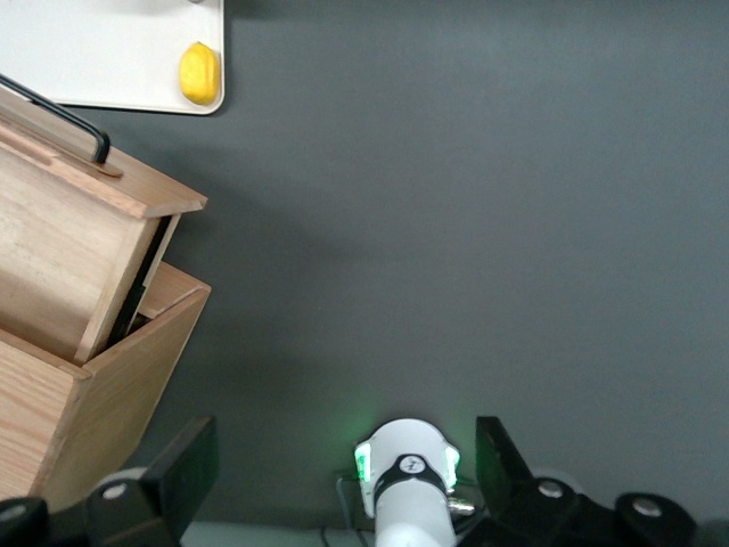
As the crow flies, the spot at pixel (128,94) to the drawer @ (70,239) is 32.3 cm.
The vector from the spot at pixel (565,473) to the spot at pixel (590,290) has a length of 36.8 cm.
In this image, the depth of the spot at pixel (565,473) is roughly 83.4 cm.
